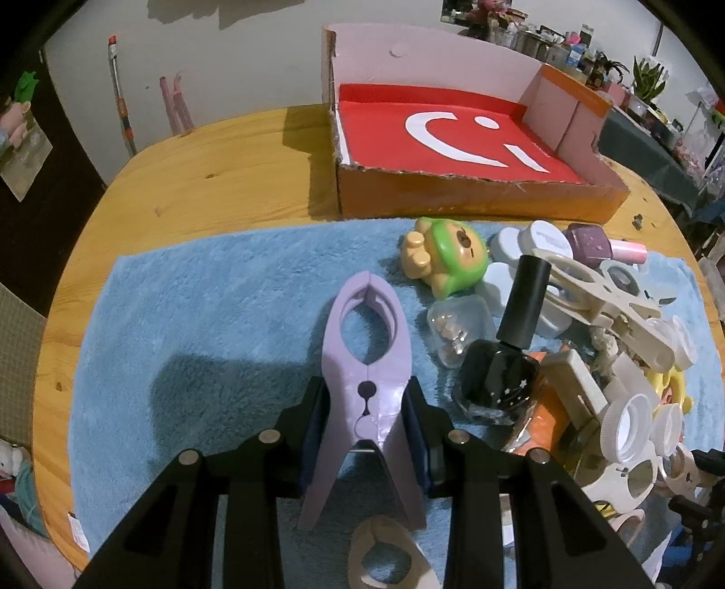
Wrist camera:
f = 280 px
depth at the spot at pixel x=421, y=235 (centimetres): 13.3
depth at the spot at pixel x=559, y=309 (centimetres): 13.0
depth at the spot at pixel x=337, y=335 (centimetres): 11.2
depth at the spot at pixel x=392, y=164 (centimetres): 19.9
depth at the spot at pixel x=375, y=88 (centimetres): 23.9
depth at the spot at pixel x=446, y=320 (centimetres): 13.5
